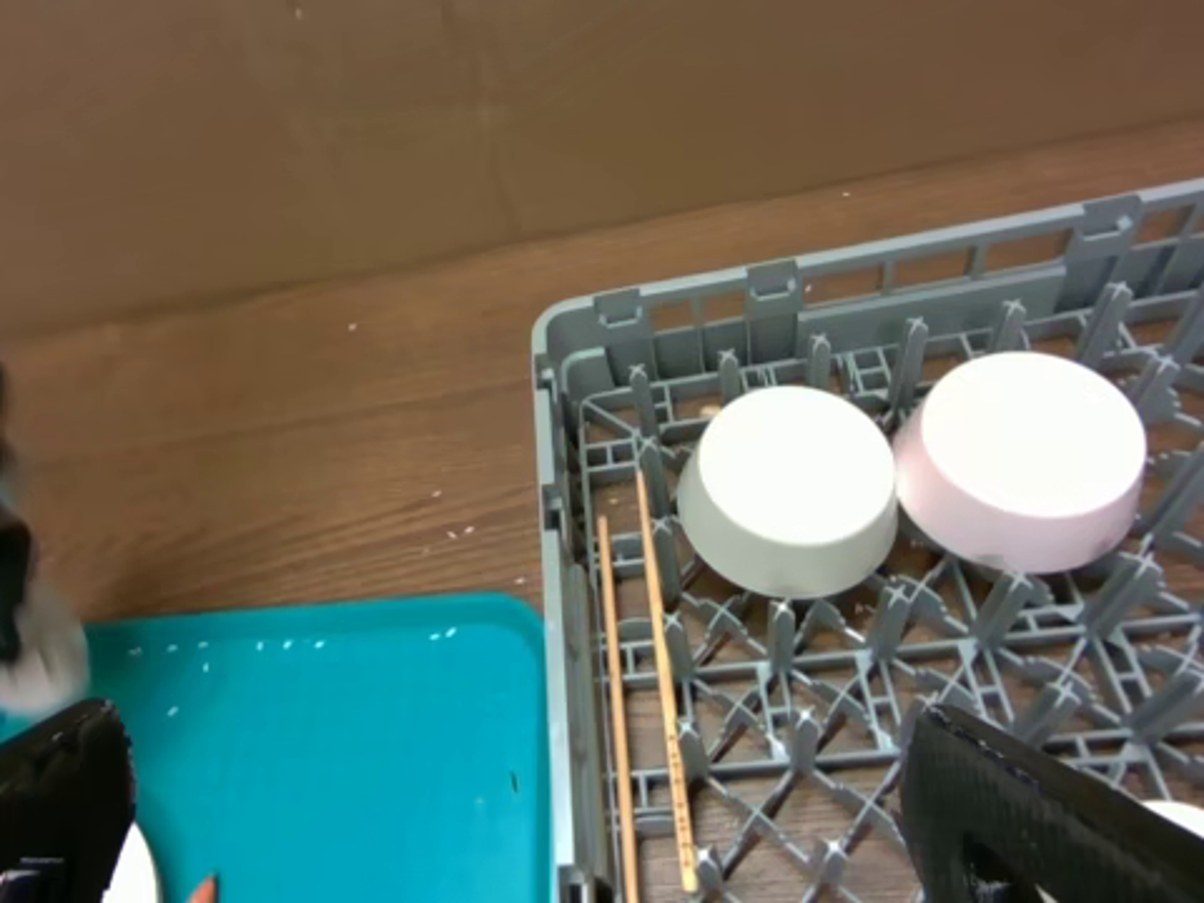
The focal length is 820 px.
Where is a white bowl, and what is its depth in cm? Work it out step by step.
Pixel: (786, 487)
Opposite edges: (678, 491), (891, 491)
Size in pixels = 891 - 678 = 213 px
Real size ≈ 10.7 cm
Distance = focal length × real size / size in pixels = 820 × 10.7 / 213 = 41.2 cm
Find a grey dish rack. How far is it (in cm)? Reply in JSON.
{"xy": [1142, 660], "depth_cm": 39.8}
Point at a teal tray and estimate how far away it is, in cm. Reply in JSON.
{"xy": [334, 723], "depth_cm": 50.4}
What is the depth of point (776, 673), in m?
0.439
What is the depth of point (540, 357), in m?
0.500
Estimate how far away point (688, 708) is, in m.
0.445
